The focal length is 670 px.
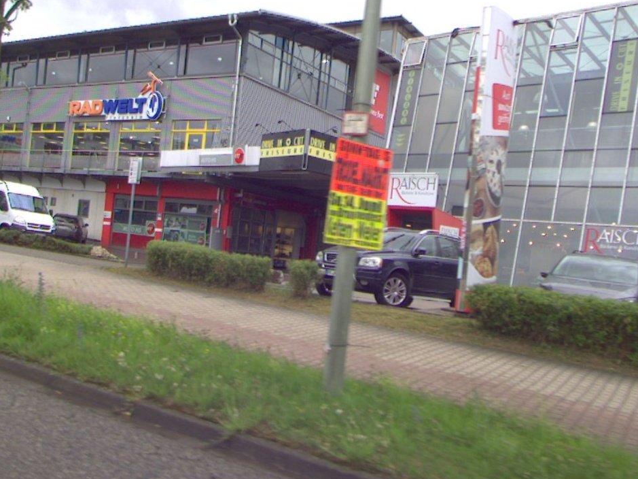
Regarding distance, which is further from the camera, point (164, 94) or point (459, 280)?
point (164, 94)

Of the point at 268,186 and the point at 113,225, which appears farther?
the point at 113,225

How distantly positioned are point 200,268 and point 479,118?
635cm

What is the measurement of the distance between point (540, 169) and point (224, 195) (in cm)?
1550

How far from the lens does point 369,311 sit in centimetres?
1225

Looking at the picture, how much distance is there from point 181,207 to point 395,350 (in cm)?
2766

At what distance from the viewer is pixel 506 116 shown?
1298cm

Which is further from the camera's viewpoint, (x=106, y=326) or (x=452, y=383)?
(x=452, y=383)

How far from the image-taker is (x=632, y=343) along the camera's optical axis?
10070 mm

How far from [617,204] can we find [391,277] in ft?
53.5

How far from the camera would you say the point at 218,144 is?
32670 millimetres

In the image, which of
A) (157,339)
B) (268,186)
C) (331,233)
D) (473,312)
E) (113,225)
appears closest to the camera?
(331,233)

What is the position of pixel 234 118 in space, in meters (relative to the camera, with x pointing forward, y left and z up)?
(33.46, 4.26, 5.81)

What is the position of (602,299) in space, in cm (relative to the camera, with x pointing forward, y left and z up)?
(1032, -428, -87)

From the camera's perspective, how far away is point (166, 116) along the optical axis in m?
35.9

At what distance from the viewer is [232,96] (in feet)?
110

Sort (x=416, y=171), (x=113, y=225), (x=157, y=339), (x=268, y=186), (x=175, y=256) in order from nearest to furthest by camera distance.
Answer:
(x=157, y=339) < (x=175, y=256) < (x=416, y=171) < (x=268, y=186) < (x=113, y=225)

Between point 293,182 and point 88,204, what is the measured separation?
1339 cm

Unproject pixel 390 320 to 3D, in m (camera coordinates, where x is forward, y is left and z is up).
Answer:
(11.82, -1.24, -1.36)

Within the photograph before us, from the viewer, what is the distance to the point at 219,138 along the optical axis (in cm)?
3449

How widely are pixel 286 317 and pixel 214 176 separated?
21.3 m

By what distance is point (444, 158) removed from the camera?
27482 millimetres

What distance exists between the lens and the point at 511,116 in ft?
43.9
